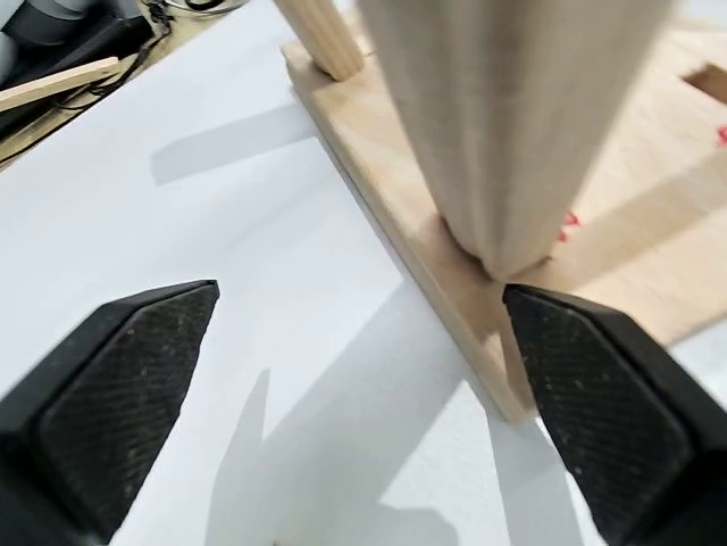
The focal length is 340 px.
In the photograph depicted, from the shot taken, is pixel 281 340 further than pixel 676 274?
Yes

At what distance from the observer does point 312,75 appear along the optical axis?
0.19 meters

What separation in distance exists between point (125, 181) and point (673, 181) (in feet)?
0.99

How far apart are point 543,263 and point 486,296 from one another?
0.065ft

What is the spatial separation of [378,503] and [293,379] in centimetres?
5.3

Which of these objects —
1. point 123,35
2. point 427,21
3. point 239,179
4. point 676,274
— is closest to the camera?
point 427,21

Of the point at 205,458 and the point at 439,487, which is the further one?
the point at 205,458

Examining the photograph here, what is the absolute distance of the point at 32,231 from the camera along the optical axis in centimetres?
25.6

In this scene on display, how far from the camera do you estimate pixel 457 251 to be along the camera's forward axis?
0.12 m

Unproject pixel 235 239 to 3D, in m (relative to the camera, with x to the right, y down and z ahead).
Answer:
(-0.067, -0.022, 0.184)

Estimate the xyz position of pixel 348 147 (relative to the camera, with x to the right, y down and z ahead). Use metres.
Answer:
(-0.006, -0.061, 0.158)

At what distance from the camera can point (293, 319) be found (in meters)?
0.15

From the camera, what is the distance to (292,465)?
0.12 m

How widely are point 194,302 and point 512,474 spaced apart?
0.332 feet

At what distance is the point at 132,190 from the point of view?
0.24m

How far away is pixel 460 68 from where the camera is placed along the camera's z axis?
0.05 metres

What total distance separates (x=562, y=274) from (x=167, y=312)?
0.11 m

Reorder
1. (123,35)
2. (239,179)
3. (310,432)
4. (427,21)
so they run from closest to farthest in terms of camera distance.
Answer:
(427,21) < (310,432) < (239,179) < (123,35)

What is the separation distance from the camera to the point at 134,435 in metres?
0.06

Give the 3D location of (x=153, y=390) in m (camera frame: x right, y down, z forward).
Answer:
(-0.042, 0.022, 0.070)

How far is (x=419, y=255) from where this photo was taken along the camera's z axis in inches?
4.90

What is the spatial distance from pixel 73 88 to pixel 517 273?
18.73 inches

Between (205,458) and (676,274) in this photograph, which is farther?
(205,458)
